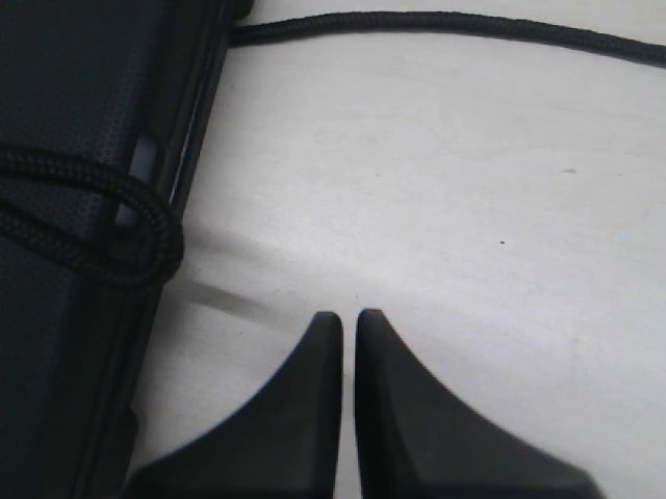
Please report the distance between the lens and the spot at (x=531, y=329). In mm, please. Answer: It's 178 mm away.
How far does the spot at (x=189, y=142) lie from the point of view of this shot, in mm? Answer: It's roughly 163 mm from the lens.
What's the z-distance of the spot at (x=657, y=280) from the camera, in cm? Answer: About 18.1 cm from the camera.
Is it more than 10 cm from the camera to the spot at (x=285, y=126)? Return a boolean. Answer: True
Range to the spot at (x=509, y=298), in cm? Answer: That's 18.0 cm.
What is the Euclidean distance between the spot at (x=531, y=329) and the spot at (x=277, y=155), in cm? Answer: 10.9 cm
